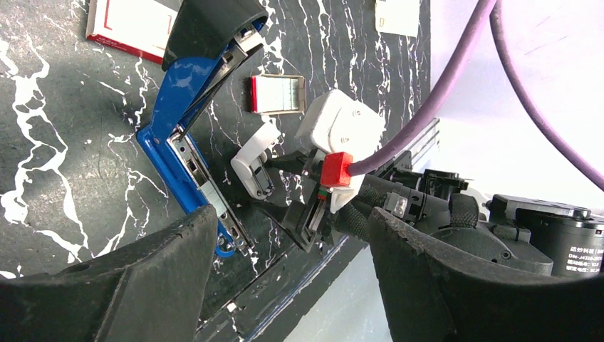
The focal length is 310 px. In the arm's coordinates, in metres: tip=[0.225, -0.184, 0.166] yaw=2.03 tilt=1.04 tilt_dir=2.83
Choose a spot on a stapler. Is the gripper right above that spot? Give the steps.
Stapler: pixel (214, 39)
Going straight down, the gripper lands at: (144, 169)
Offset right in the image ~ -0.029 m, ignoring height (the point only appears right of the landing spot because of the viewpoint)
Offset up in the image ~ 0.075 m
Image right, in the arm's axes = (cos(yaw), sin(yaw)) = (cos(2.03), sin(2.03)) = (-0.443, 0.896)
Image up, in the arm's axes = (-sin(yaw), cos(yaw)) = (-0.896, -0.443)
Move = offset right * image right + offset up * image up = -0.029 * (-0.443, 0.896) + 0.075 * (-0.896, -0.443) = (-0.054, -0.059) m
Target = tip + move = (0.225, -0.184) + (-0.054, -0.059) = (0.171, -0.243) m
Length of the move = sqrt((-0.054)**2 + (-0.059)**2) = 0.080 m
Lined up (within 0.02 m)? 0.080 >= 0.02, so no
